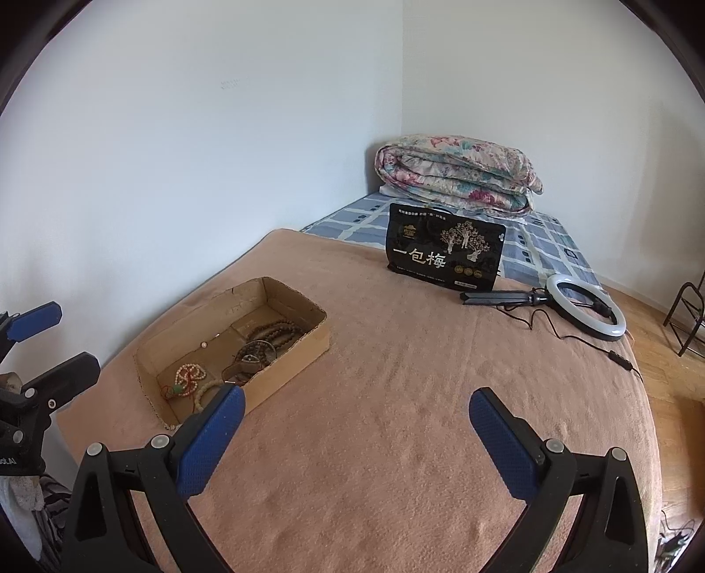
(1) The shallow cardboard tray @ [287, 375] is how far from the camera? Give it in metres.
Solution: 0.337 m.
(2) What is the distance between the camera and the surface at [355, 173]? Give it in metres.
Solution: 1.059 m.
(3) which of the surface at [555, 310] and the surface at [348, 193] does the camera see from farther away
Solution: The surface at [348, 193].
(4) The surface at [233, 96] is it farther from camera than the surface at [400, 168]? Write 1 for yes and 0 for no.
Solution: 0
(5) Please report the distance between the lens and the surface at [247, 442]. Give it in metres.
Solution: 0.275 m.
